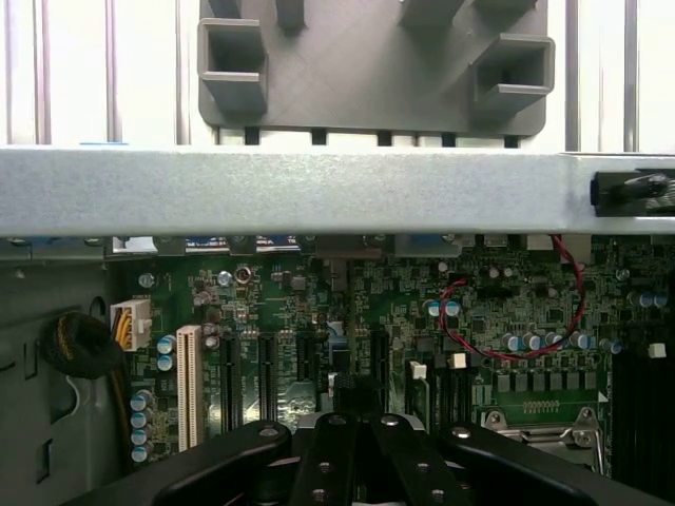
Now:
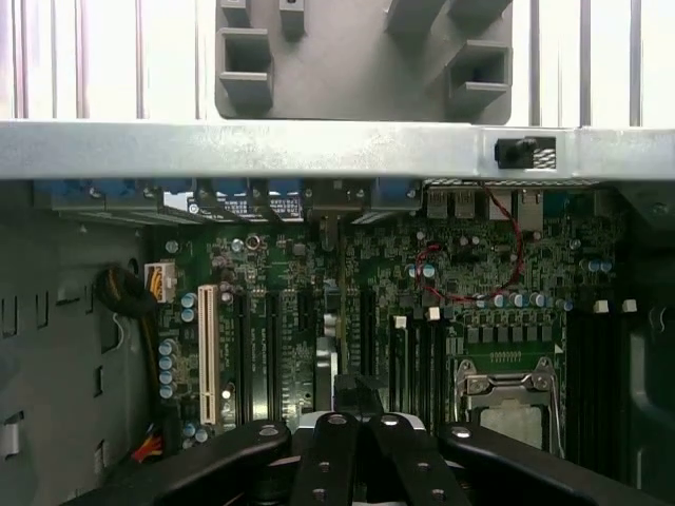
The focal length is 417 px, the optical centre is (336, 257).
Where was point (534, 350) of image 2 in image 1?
[574, 399]
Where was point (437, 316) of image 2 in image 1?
[462, 365]
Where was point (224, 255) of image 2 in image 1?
[208, 290]
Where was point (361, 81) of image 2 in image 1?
[370, 83]
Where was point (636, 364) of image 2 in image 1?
out of view
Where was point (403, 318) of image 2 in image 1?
[422, 367]
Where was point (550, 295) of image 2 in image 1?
[592, 334]
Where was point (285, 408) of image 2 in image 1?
hidden
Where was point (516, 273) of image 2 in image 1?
[554, 309]
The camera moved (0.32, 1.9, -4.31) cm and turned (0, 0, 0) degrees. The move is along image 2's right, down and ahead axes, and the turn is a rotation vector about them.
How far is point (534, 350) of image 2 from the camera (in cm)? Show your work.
Same point in image 1: (574, 399)
Lens distortion: small
Without the rotation = (574, 399) rotated by (0, 0, 0) degrees = (574, 399)
Parallax in y = 399 - 350 = 49 px
Pixels from centre = 399 - 257 = 142 px
Depth = (focal length · move down - pixels from centre · move ahead) / parallax = (417 · 1.9 - 142 · (-4.31)) / 49 = (792.3 - (-612.02)) / 49 = 1404.32 / 49 = 28.7 cm
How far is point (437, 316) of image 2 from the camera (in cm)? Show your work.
Same point in image 1: (462, 365)
Lens distortion: small
Without the rotation = (462, 365) rotated by (0, 0, 0) degrees = (462, 365)
Parallax in y = 365 - 316 = 49 px
Pixels from centre = 365 - 257 = 108 px
Depth = (focal length · move down - pixels from centre · move ahead) / parallax = (417 · 1.9 - 108 · (-4.31)) / 49 = (792.3 - (-465.48)) / 49 = 1257.78 / 49 = 25.7 cm
